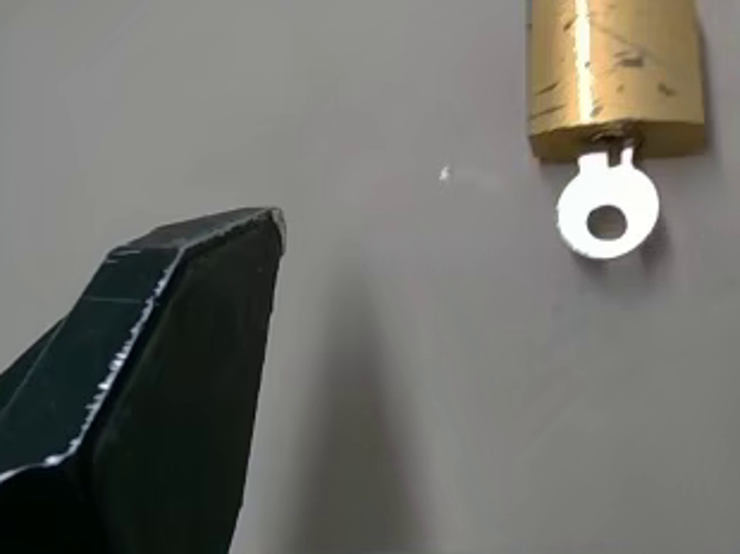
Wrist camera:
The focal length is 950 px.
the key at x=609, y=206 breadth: 13 mm.
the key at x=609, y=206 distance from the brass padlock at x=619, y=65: 18 mm.
